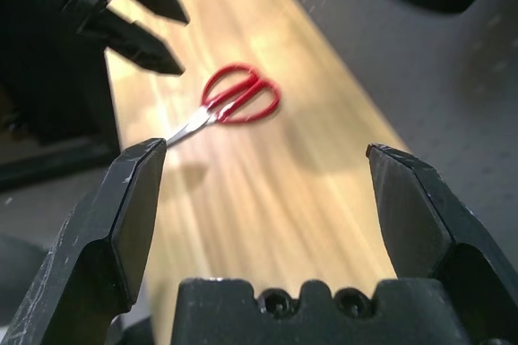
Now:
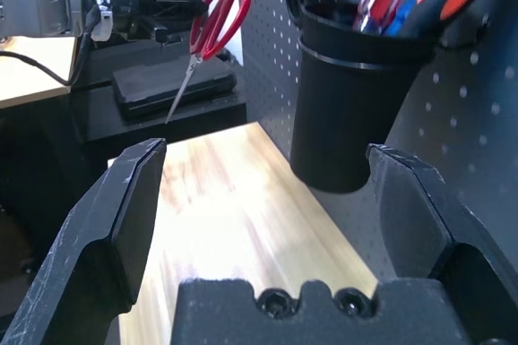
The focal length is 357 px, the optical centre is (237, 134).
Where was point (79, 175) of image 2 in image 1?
[62, 20]
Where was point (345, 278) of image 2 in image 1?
[368, 140]
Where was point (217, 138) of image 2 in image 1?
out of view
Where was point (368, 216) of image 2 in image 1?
[410, 74]
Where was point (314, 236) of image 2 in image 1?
[336, 96]
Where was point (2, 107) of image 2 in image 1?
out of view
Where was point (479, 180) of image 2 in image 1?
out of view
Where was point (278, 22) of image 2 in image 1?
out of view
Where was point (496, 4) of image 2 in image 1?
out of view
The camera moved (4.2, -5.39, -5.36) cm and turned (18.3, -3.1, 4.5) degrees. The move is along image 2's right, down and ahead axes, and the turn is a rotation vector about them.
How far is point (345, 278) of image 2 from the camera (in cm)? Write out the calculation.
Match in image 1: (368, 140)
Lens distortion: small
Corrected for the turn = (368, 140) rotated by (-18.3, 3.1, -4.5) degrees = (403, 248)
Disparity in x = 403 - 345 = 58 px
Pixels from centre = 403 - 237 = 166 px
Depth = (focal length × move right - pixels from centre × move ahead) / disparity = (357 × 4.2 - 166 × (-5.36)) / 58 = (1499.4 - (-889.76)) / 58 = 2389.16 / 58 = 41.2 cm
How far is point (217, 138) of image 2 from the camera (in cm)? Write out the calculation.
Match in image 1: out of view, so can't triangulate
Depth ≈ 66.6 cm
